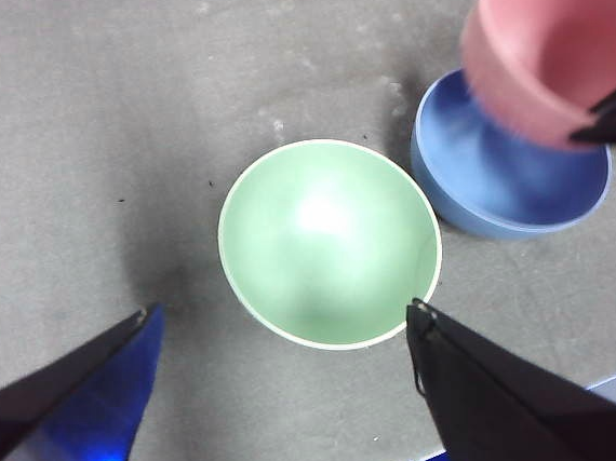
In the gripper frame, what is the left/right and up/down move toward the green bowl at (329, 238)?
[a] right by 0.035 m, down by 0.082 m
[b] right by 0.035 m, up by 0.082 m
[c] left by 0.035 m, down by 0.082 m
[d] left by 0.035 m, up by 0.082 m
a
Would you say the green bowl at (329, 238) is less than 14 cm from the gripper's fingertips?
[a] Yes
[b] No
b
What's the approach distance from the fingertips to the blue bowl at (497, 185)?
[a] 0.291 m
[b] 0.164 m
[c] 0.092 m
a
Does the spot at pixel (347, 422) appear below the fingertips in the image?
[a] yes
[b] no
a
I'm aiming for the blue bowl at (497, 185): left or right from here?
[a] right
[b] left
a
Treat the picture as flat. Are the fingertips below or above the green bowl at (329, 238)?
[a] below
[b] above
a
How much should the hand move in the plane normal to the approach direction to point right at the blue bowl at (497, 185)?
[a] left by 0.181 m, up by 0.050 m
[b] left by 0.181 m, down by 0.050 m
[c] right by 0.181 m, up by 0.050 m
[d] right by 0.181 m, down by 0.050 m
d
